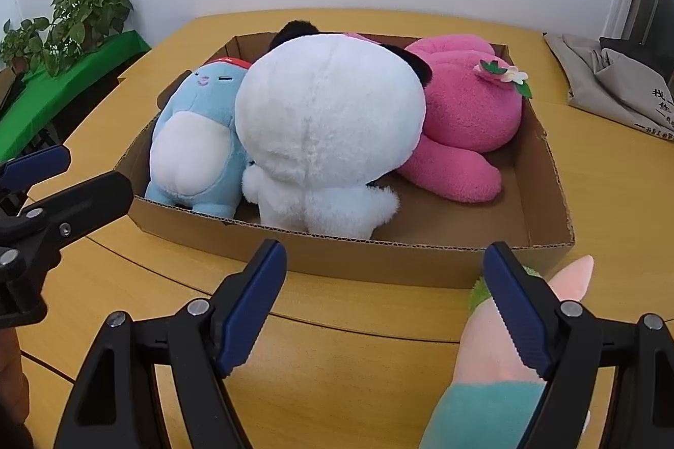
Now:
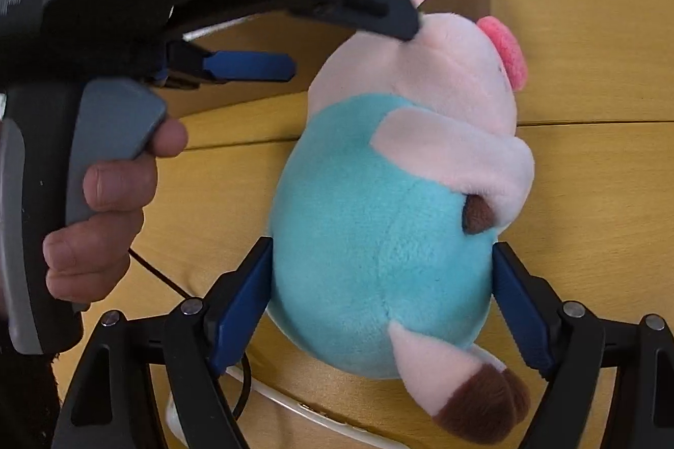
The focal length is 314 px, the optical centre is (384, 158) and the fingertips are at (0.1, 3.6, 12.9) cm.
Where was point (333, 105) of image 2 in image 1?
[483, 385]
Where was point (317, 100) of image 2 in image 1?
[465, 372]
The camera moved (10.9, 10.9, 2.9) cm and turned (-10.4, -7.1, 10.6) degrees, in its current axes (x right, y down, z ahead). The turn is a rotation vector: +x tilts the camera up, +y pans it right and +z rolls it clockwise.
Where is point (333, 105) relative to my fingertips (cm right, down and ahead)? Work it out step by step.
In image 1: (483, 385)
Lens distortion: too large to triangulate
Depth ≈ 11.6 cm
Right of the camera = (x − centre x) × depth ÷ focal length = (333 − 384) × 11.6 ÷ 314 = -1.9 cm
Down from the camera = (y − centre y) × depth ÷ focal length = (105 − 158) × 11.6 ÷ 314 = -2.0 cm
From the fingertips = (right, down, depth) − fingertips = (-1.9, -2.0, 11.6) − (0.1, 3.6, 12.9) = (-2.0, -5.6, -1.3) cm
Is that point where the fingertips would close? no
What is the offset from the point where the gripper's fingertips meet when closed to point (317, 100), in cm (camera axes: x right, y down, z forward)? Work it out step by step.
In image 1: (465, 372)
Lens distortion: too large to triangulate
Depth ≈ 12.5 cm
Right of the camera = (x − centre x) × depth ÷ focal length = (317 − 384) × 12.5 ÷ 314 = -2.7 cm
Down from the camera = (y − centre y) × depth ÷ focal length = (100 − 158) × 12.5 ÷ 314 = -2.3 cm
From the fingertips = (right, down, depth) − fingertips = (-2.7, -2.3, 12.5) − (0.1, 3.6, 12.9) = (-2.8, -5.9, -0.4) cm
Is that point where the fingertips would close? no
